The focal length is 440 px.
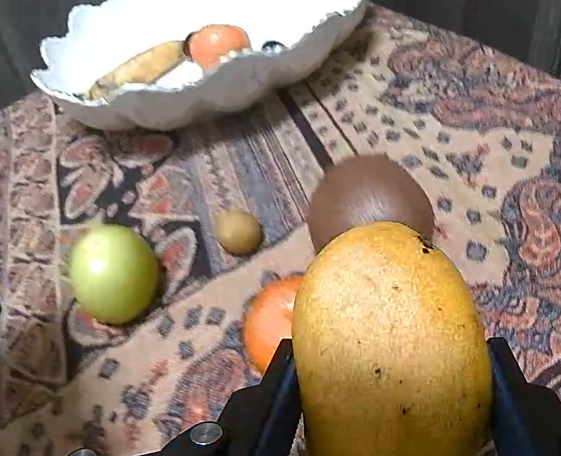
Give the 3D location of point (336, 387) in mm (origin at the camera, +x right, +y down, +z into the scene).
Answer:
(11, 35, 93)

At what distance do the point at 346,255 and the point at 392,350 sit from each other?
2.6 centimetres

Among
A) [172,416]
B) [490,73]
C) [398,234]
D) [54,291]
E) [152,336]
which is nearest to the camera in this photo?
[398,234]

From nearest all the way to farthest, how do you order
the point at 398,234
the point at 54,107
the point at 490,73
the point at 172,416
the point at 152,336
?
the point at 398,234
the point at 172,416
the point at 152,336
the point at 490,73
the point at 54,107

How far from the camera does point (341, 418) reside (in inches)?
3.54

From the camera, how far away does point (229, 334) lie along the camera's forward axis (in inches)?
8.11

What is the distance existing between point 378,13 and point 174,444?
387mm

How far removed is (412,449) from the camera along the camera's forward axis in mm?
82

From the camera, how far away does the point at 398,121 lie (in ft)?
0.881

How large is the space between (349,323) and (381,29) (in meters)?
0.315

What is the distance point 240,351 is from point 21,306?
15.3cm

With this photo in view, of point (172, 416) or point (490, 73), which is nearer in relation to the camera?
point (172, 416)

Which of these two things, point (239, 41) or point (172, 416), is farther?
point (239, 41)

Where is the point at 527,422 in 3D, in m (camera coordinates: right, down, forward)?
(0.046, 0.038, 0.070)

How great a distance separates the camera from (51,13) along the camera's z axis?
1.433ft

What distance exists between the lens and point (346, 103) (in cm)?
29.2

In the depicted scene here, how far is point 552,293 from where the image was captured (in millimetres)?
176

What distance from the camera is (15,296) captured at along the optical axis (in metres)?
0.249

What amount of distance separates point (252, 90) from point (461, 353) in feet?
0.709

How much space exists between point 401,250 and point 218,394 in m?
0.124

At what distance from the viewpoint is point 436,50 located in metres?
0.314

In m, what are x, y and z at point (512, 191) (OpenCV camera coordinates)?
(0.125, -0.021, 0.217)

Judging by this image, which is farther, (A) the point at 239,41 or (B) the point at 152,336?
(A) the point at 239,41
